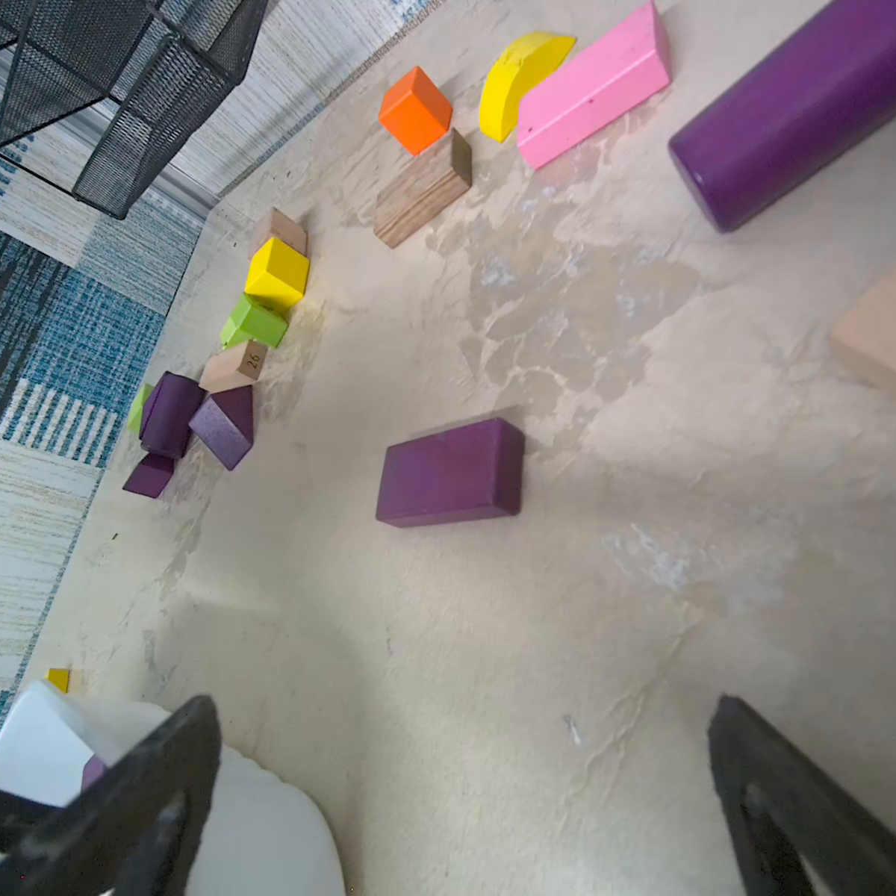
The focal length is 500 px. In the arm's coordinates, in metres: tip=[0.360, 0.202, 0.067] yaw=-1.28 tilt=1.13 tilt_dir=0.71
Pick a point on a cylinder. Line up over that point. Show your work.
Cylinder: at (820, 108)
Where the gripper would land: (603, 737)
Error right in the picture ≈ 0.089 m
Error up in the picture ≈ 0.125 m
Picture right, in the arm's axes = (cos(yaw), sin(yaw)) = (cos(-1.28), sin(-1.28)) = (0.287, -0.958)
Picture up, in the arm's axes = (-sin(yaw), cos(yaw)) = (0.958, 0.287)
Move = error right × picture right + error up × picture up = 0.089 × (0.287, -0.958) + 0.125 × (0.958, 0.287) = (0.145, -0.049) m
Goal = tip + move = (0.360, 0.202) + (0.145, -0.049) = (0.505, 0.153) m
Distance to move = √(0.145² + (-0.049)²) = 0.153 m
Lined up before the move (within 0.02 m)? 0.153 ≥ 0.02, so no
